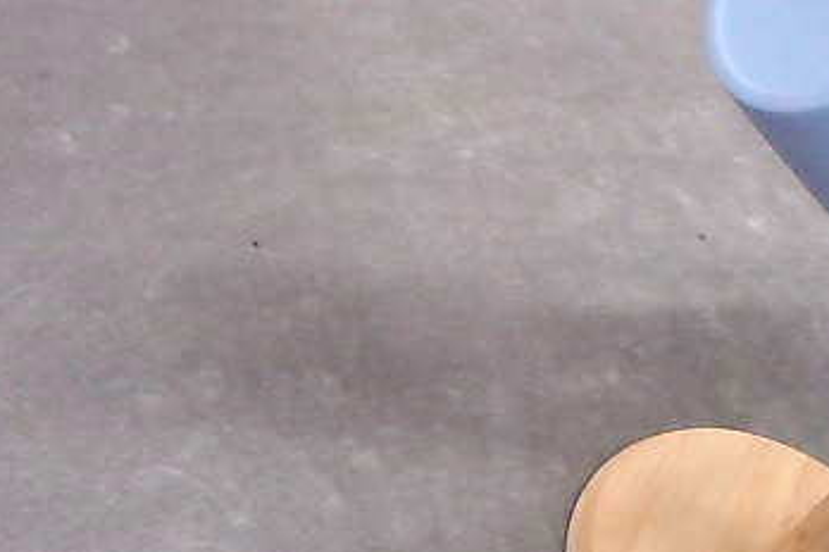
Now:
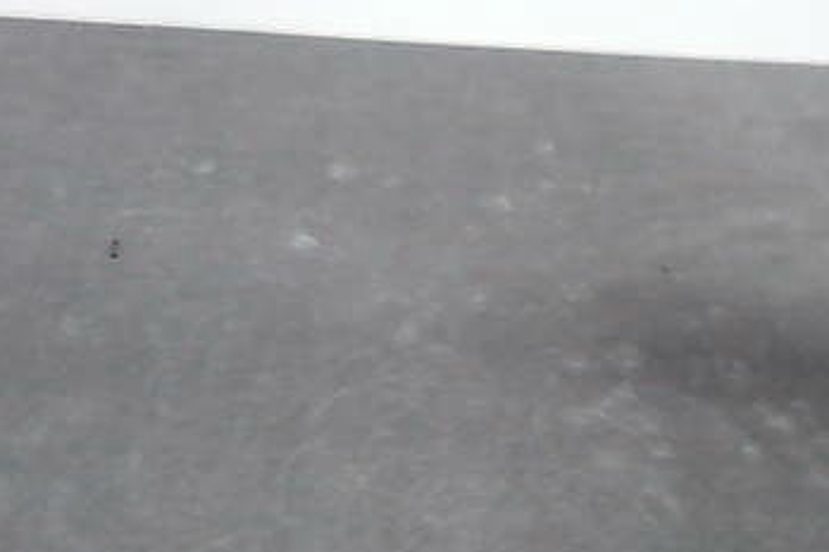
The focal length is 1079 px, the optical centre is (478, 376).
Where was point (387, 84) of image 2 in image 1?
out of view
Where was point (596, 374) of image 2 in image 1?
[172, 413]
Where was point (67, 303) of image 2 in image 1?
out of view
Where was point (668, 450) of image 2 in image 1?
[247, 515]
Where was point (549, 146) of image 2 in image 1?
[122, 44]
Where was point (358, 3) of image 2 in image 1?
out of view
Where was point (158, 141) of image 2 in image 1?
out of view
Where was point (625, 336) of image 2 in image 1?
[207, 351]
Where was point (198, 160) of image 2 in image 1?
out of view
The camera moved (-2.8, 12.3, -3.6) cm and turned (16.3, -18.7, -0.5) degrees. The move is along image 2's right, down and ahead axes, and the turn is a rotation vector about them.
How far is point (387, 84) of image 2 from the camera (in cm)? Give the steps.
In image 1: out of view, so can't triangulate
Depth by eye ≈ 63.5 cm
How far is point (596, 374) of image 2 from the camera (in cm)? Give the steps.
In image 1: (172, 413)
Lens distortion: small
Without the rotation = (172, 413) rotated by (-16.3, 18.7, 0.5) degrees = (527, 726)
Parallax in y = 726 - 374 = 352 px
Pixels from centre = 726 - 376 = 350 px
Depth = (focal length * move down - pixels from centre * move ahead) / parallax = (1079 * 12.3 - 350 * (-3.6)) / 352 = (13271.7 - (-1260)) / 352 = 14531.7 / 352 = 41.3 cm
